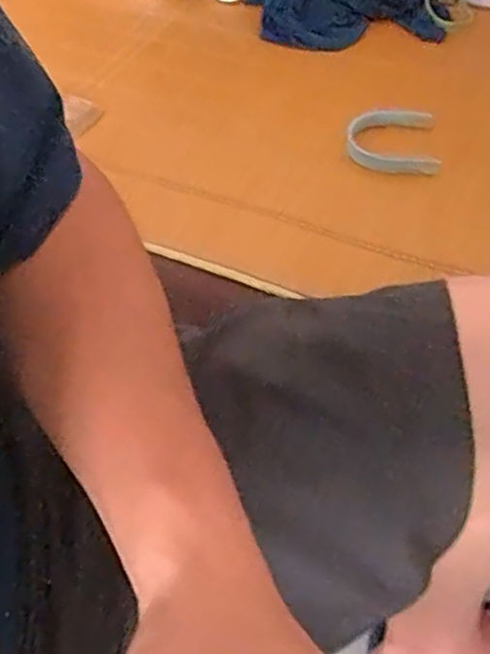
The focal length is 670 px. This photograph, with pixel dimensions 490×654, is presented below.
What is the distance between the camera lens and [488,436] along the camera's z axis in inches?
14.52

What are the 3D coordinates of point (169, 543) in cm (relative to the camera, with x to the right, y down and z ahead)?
(-2.6, 7.6, 25.0)

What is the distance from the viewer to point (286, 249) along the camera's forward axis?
636 millimetres

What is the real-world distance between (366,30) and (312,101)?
0.175 metres

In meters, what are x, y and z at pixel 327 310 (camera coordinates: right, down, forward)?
(0.052, -0.011, 0.413)

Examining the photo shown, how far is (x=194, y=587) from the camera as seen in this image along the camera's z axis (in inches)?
9.22

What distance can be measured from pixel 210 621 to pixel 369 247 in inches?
16.83

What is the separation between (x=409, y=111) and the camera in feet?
2.315

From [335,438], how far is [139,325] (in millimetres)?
147

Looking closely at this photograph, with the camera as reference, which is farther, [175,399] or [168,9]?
[168,9]

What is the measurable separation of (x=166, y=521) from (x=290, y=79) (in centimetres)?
65.7

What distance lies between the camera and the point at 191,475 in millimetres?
270

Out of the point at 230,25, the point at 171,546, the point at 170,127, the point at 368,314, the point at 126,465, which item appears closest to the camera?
the point at 171,546

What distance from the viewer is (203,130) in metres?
0.728

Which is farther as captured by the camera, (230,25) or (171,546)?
(230,25)

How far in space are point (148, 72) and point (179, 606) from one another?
2.406 feet

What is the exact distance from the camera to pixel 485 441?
37.0 cm

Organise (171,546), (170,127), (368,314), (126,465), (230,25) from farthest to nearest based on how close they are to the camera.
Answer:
(230,25), (170,127), (368,314), (126,465), (171,546)

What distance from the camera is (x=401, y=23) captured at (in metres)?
0.852

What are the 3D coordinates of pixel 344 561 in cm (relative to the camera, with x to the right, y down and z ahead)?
(6.1, 13.9, 41.7)

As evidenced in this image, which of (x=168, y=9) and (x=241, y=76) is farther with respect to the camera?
(x=168, y=9)

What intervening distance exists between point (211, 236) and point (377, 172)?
0.185 metres

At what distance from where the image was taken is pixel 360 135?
68.8 cm
